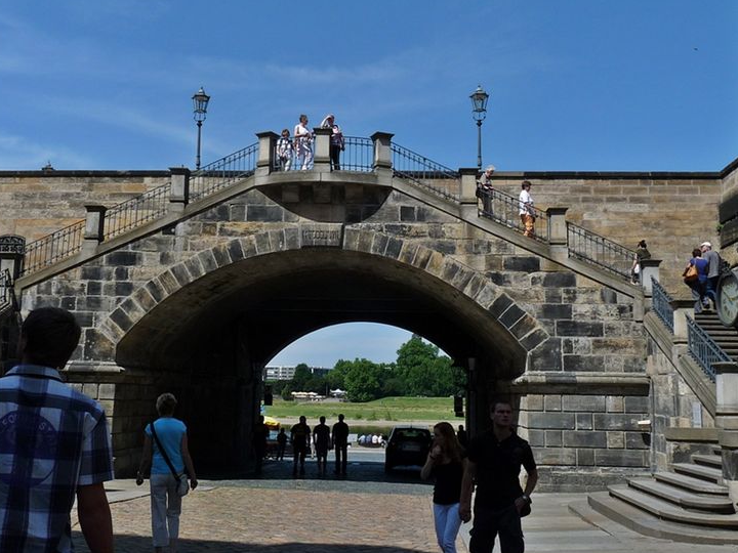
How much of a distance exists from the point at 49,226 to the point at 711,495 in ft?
65.2

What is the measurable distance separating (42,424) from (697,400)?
1267 centimetres

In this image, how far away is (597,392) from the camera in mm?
16236

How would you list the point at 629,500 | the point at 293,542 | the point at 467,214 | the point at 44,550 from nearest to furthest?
the point at 44,550, the point at 293,542, the point at 629,500, the point at 467,214

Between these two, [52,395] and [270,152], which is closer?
[52,395]

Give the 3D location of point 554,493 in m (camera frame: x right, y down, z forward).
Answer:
(3.70, 4.34, 16.08)

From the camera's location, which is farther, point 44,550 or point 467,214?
point 467,214

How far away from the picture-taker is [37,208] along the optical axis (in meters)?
24.1

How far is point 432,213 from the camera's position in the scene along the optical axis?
16.9 meters

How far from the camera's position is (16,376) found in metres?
2.85

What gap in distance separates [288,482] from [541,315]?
7185mm

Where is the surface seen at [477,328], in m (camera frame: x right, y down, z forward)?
(2.56, 1.22, 18.94)

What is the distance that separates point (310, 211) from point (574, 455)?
743 centimetres

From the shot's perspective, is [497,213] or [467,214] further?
[497,213]

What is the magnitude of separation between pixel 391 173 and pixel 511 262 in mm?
3197

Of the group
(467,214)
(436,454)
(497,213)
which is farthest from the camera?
(497,213)

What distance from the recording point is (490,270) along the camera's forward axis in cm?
1664

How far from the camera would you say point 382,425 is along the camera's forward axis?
60780mm

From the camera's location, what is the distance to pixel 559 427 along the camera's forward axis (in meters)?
16.2

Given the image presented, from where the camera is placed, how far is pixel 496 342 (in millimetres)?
18186

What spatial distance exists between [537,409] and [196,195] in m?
9.17

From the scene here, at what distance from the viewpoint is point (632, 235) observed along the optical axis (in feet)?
76.9

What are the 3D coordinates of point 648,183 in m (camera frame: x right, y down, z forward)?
(8.26, -2.75, 23.68)
